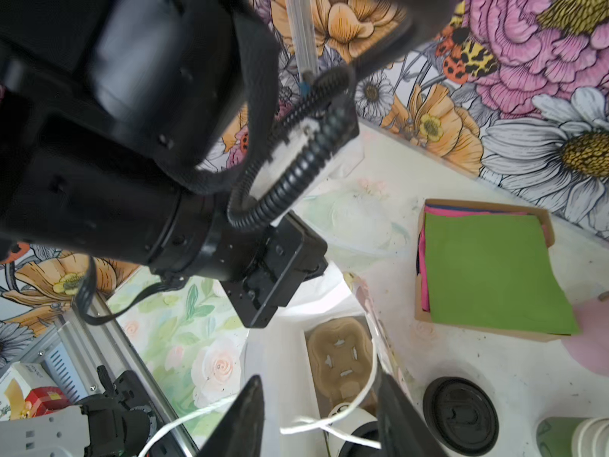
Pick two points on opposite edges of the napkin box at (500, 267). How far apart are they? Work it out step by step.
Real size ≈ 22.7 cm
Edges: (493, 332), (508, 204)
Size in the image = √((508 - 493)² + (332 - 204)²) = 129 px
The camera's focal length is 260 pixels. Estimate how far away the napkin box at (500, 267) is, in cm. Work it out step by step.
Distance from the camera = focal length × real size / size in the image = 260 × 22.7 / 129 = 45.8 cm
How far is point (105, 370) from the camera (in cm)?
45.5
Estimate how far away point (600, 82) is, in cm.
35.4
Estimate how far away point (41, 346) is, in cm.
52.9
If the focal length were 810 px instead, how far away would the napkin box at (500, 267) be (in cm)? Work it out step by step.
Distance from the camera = focal length × real size / size in the image = 810 × 22.7 / 129 = 142.5 cm
